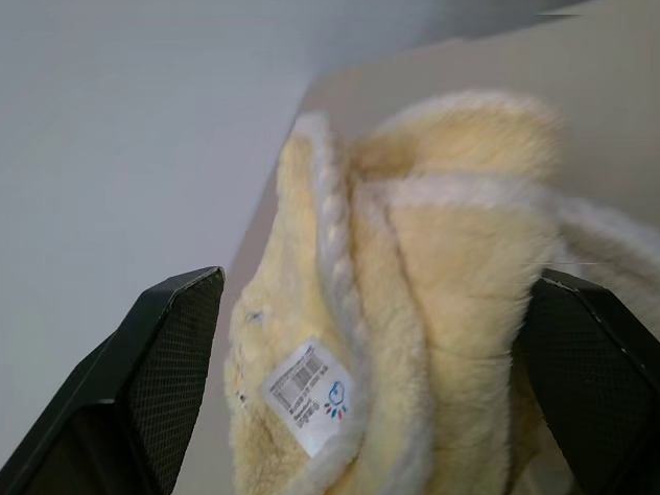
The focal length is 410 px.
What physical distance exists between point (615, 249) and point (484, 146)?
4.2 centimetres

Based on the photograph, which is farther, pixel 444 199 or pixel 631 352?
pixel 444 199

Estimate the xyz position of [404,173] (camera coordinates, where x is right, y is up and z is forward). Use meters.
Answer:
(0.019, 0.019, 0.106)

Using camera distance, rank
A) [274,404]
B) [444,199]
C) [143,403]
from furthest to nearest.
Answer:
1. [274,404]
2. [444,199]
3. [143,403]

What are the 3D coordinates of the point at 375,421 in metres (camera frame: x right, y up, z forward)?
(0.009, -0.034, 0.079)

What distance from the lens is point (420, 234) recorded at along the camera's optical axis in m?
0.089

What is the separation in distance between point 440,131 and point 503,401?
0.064 meters

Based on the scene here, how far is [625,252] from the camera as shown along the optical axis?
10.1cm

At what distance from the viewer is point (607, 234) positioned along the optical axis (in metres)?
0.100

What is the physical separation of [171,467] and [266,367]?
0.067 m

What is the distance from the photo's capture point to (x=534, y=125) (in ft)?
0.311

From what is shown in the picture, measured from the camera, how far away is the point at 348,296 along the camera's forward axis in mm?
85

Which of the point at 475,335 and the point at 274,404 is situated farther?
the point at 274,404

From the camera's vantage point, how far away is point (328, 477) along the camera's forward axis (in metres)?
0.091

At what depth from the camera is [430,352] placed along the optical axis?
0.081 metres

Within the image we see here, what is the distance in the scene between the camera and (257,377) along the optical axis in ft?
0.457

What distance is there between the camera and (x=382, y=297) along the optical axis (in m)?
0.083

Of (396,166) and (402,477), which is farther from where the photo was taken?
(396,166)

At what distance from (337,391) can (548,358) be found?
48 millimetres

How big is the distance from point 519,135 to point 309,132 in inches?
2.02

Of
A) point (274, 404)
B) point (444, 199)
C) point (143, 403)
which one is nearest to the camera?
point (143, 403)

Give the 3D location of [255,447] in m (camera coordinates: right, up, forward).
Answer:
(-0.024, -0.064, 0.130)
